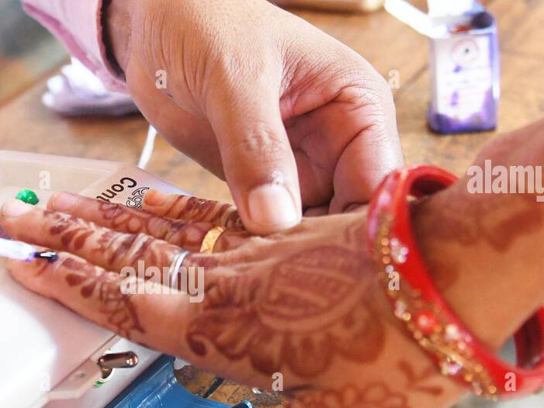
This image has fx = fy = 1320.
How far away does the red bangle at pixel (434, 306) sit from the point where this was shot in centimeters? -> 36.4 centimetres
